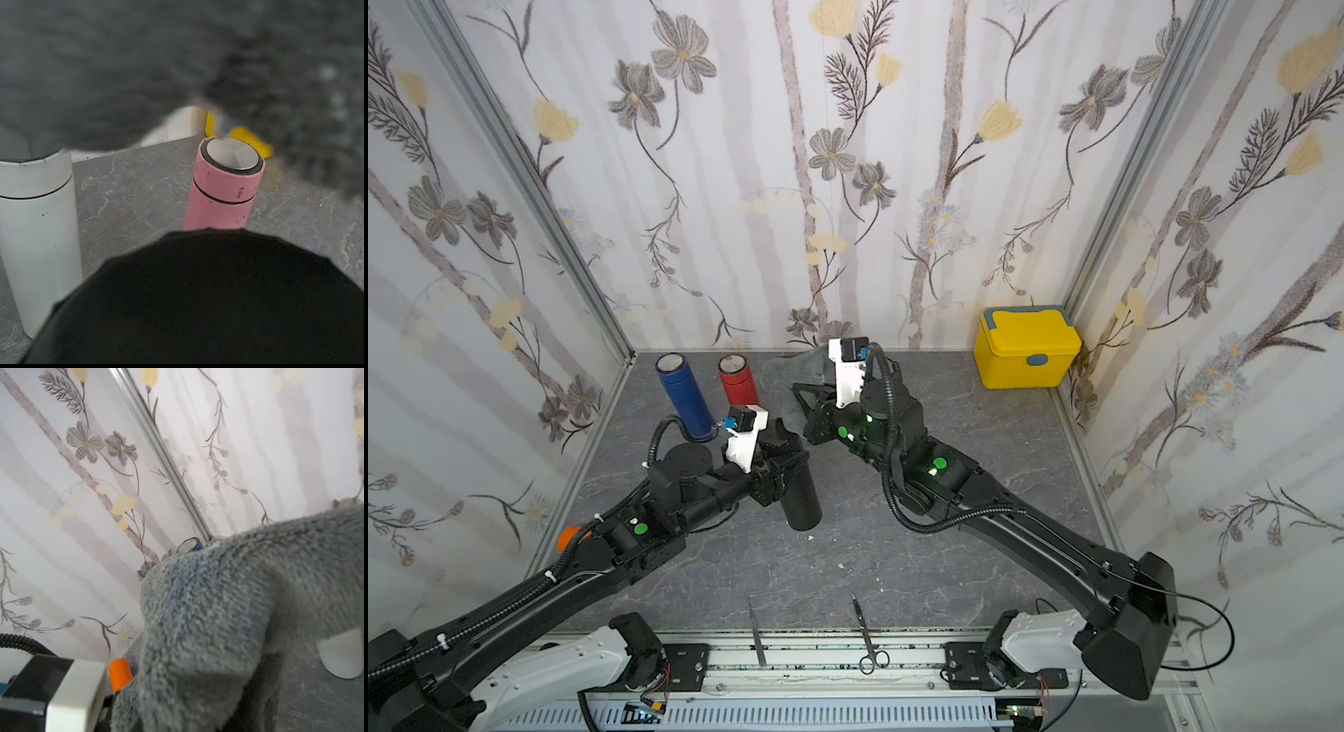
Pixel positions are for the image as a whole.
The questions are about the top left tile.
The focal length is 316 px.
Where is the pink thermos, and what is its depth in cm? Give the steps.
Position in the image: (222, 194)
Opposite edges: (192, 180), (256, 191)
Apparent span = √((256 − 192)² + (191 − 180)²) = 65 px
Real span ≈ 5.7 cm
Distance from the camera = focal length × real span ÷ apparent span = 316 × 5.7 ÷ 65 = 27.7 cm
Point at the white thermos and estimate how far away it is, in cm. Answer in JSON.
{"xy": [31, 233], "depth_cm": 24.1}
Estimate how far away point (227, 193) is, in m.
0.265
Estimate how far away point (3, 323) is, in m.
0.347
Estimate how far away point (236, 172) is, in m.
0.265
